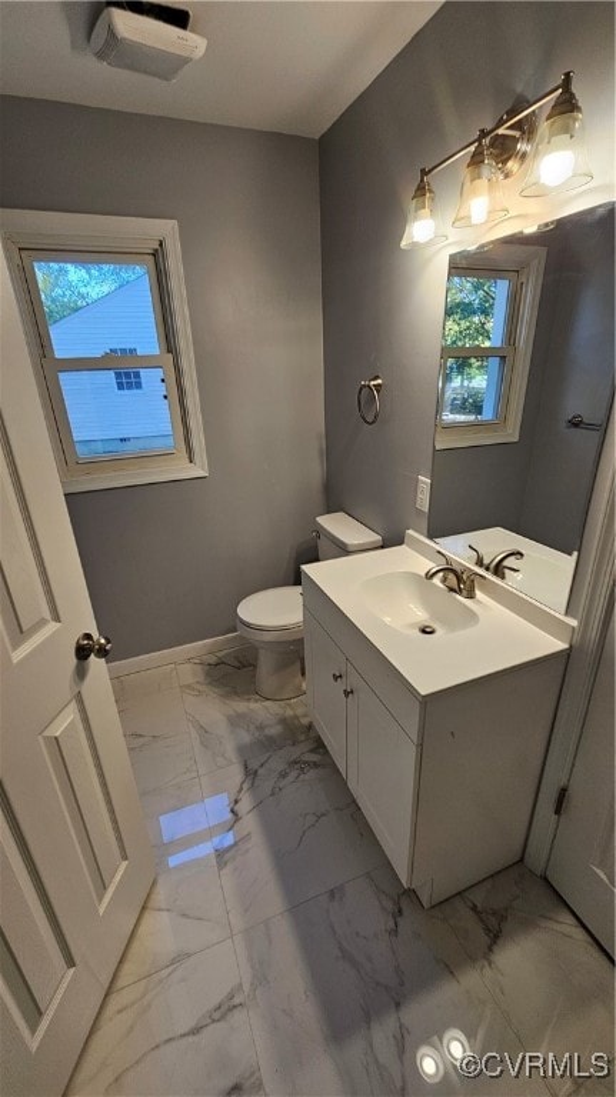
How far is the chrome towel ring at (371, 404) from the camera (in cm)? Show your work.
Opposite edges: (374, 375), (368, 426)
True size ≈ 20.7 cm
Apparent size = √((374 - 368)² + (426 - 375)²) = 51 px
Focal length ≈ 450 px
Depth = focal length · true size / apparent size = 450 · 20.7 / 51 = 182.6 cm
